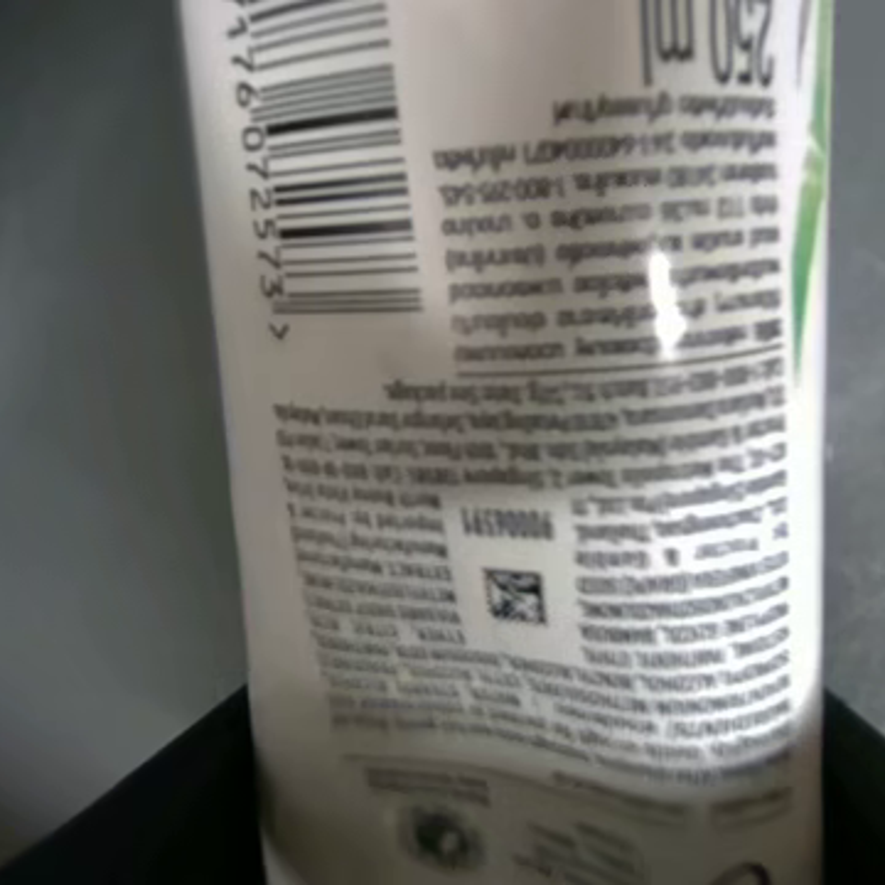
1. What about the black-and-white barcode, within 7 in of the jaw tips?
Yep.
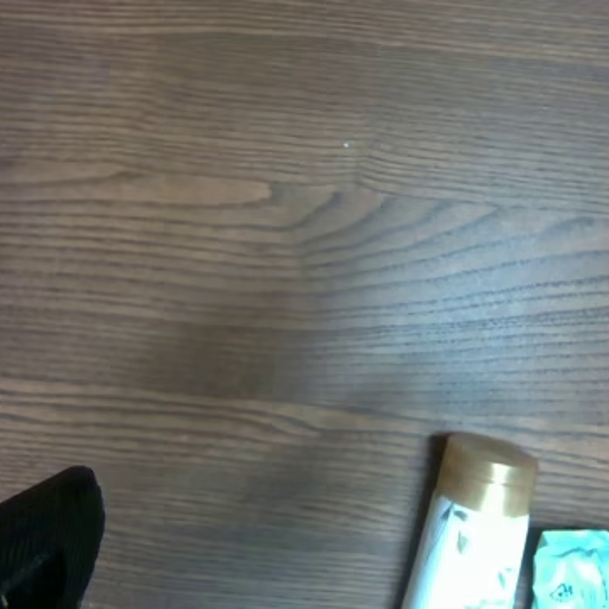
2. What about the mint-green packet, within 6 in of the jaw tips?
Nope.
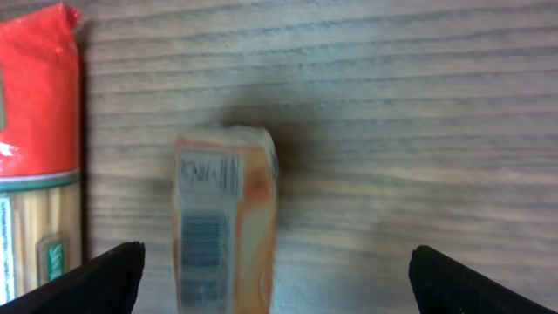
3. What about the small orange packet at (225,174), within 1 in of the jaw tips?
Nope.
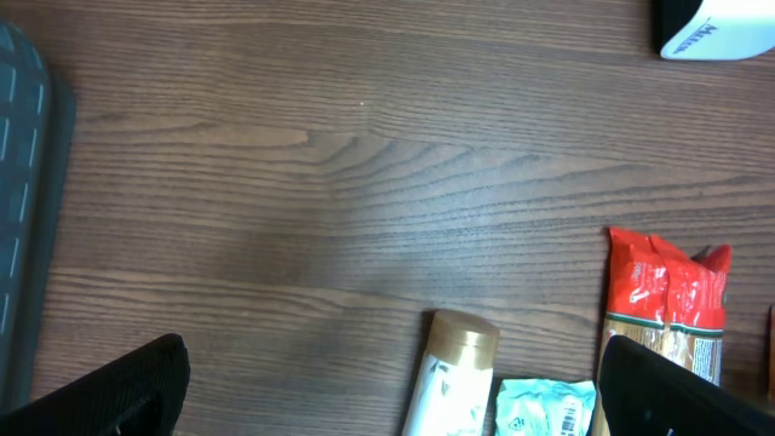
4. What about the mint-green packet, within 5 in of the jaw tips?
Nope.
